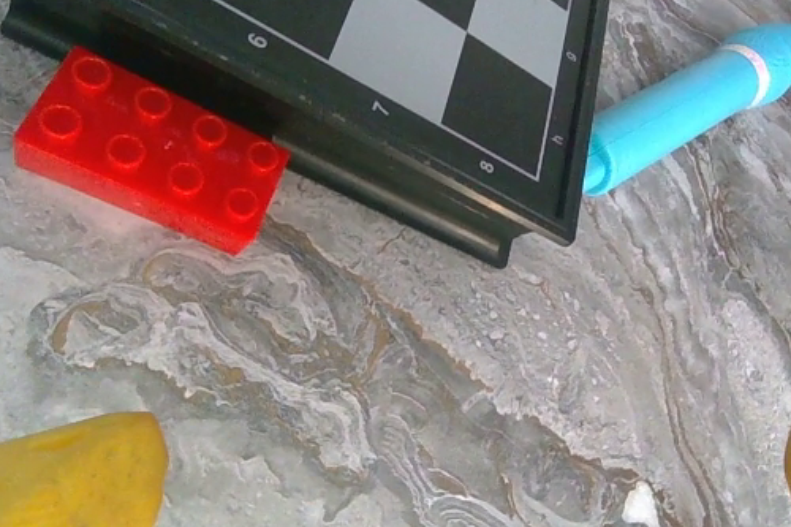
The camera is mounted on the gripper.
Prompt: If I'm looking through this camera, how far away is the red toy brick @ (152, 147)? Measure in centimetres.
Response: The red toy brick @ (152, 147) sits about 16.7 centimetres away.

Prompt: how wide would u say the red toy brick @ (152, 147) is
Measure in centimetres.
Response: Best guess: 3.4 centimetres.

